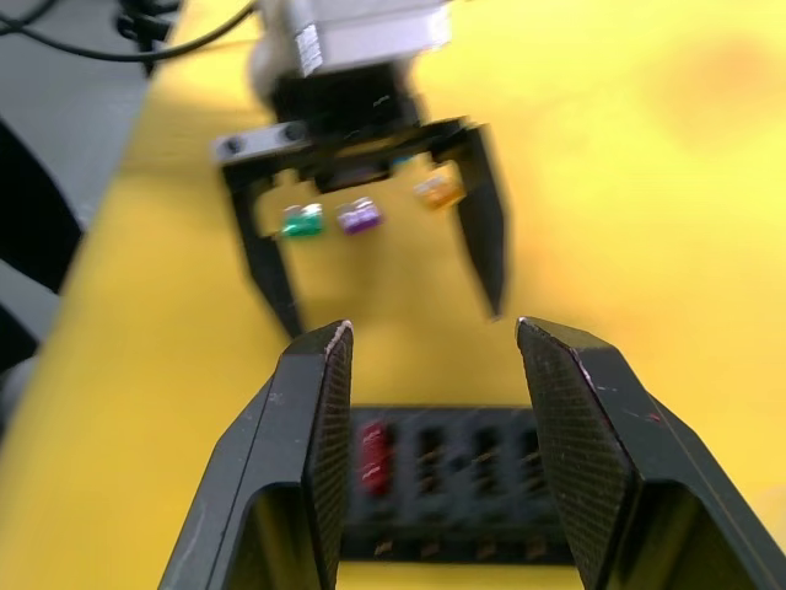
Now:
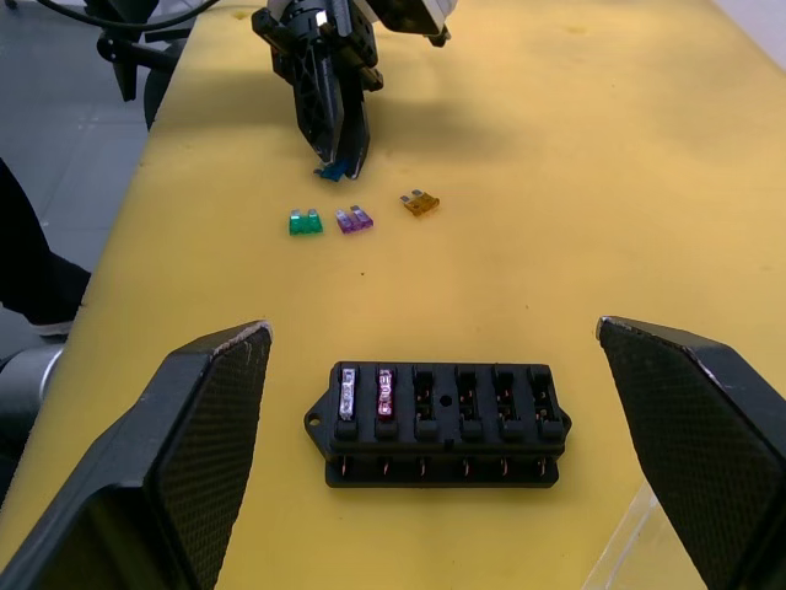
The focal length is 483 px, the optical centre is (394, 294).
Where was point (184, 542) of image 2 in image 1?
on the gripper
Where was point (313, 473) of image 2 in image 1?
hidden
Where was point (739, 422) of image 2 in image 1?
on the gripper
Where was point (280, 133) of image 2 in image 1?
hidden
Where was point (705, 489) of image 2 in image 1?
on the gripper
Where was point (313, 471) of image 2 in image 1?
hidden
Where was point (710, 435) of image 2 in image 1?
on the gripper
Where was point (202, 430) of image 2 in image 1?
on the gripper
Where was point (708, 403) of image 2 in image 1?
on the gripper
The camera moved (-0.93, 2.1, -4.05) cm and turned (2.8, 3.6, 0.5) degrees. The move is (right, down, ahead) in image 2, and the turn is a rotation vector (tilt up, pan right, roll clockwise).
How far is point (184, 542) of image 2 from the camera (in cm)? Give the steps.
Match in image 1: it moves with the camera, so can't triangulate
Estimated depth ≈ 6.2 cm
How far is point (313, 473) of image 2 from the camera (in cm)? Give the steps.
Match in image 1: hidden, so can't triangulate
Estimated depth ≈ 21.2 cm
